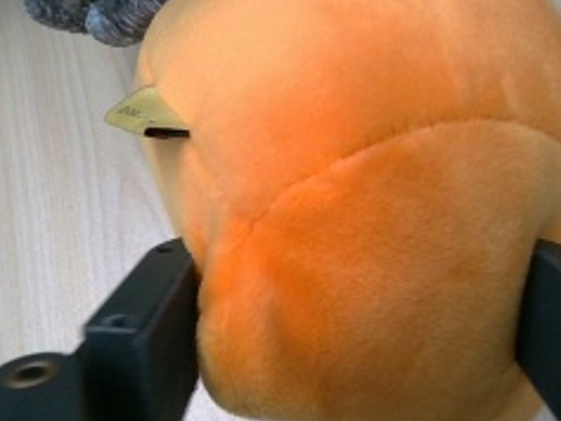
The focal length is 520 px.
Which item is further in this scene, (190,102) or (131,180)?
(131,180)

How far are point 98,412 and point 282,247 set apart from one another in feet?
0.11

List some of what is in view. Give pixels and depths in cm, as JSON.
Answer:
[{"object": "small yellow tag", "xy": [143, 112], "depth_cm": 9.3}]

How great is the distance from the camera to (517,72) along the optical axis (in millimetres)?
78

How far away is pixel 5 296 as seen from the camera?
199mm

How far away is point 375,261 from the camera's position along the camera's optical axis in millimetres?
74

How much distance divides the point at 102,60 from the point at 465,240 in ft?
0.75

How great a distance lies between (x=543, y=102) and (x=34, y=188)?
205 mm

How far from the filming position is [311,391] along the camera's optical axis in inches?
3.00

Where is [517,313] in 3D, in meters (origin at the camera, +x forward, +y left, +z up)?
(0.084, -0.040, -0.017)

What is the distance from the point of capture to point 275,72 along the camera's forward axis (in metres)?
0.10

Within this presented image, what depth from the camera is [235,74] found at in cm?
9.2

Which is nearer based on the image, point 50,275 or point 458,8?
point 458,8

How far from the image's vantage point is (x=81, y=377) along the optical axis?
65 mm

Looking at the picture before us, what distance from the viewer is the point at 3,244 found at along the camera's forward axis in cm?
21.1

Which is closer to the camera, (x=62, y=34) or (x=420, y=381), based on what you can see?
(x=420, y=381)

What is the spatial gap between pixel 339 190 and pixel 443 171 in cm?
1.6

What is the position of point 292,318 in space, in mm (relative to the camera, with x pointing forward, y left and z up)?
(75, -2, -16)
